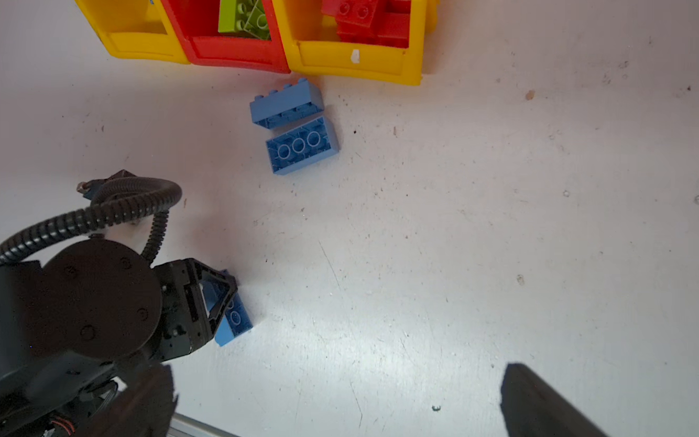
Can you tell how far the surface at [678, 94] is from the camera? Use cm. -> ~25.2 cm
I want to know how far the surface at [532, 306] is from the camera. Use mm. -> ~287 mm
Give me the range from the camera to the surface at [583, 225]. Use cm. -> ~27.4 cm
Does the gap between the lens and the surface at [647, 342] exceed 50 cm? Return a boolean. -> false
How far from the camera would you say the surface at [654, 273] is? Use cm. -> ~26.2 cm
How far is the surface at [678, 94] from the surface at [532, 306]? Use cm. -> ~17.4 cm
